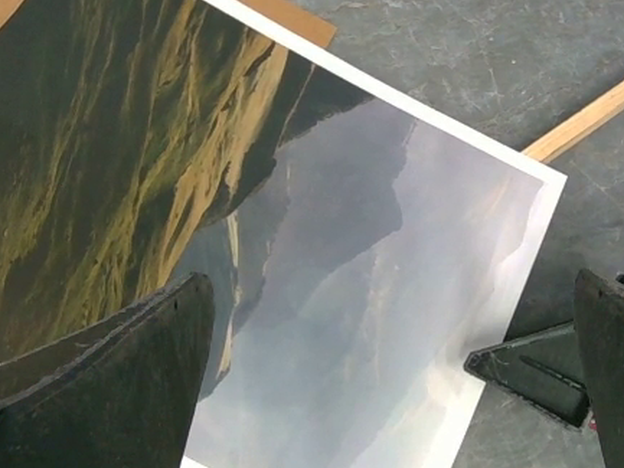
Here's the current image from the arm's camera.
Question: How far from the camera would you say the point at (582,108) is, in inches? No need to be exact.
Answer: About 19 inches

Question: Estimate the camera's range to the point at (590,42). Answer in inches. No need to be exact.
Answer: About 20 inches

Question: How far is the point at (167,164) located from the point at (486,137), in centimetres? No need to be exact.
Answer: About 23 centimetres

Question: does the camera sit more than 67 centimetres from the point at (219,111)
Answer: No

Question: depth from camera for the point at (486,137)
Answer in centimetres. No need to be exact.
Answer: About 46 centimetres

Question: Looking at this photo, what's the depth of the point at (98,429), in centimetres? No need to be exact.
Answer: About 10 centimetres

